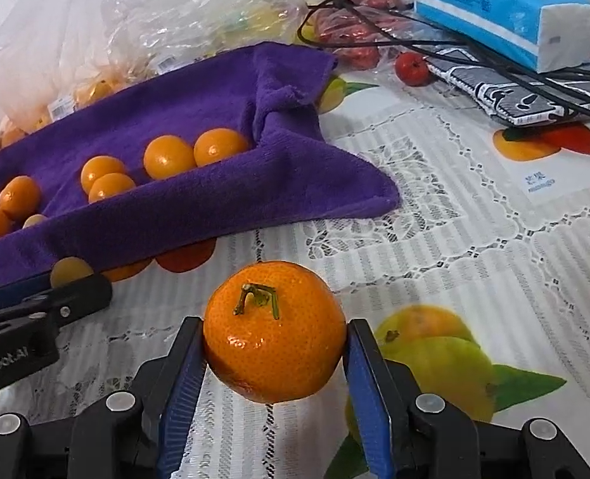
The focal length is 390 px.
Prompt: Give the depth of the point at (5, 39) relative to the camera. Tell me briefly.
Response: Maybe 24.1 centimeters.

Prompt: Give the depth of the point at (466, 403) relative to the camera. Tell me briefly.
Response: Maybe 11.4 centimeters.

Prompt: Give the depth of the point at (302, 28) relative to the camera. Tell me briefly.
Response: Maybe 32.5 centimeters.

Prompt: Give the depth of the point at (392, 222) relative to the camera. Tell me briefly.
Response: Maybe 18.3 centimeters.

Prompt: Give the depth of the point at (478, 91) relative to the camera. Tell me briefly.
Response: Maybe 21.8 centimeters.

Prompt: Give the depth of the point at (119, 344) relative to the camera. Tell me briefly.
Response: Maybe 17.0 centimeters.

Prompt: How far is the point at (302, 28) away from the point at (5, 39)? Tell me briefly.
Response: Somewhere around 27.8 centimeters.

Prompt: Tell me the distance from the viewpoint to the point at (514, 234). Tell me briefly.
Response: Estimated at 15.6 centimeters.

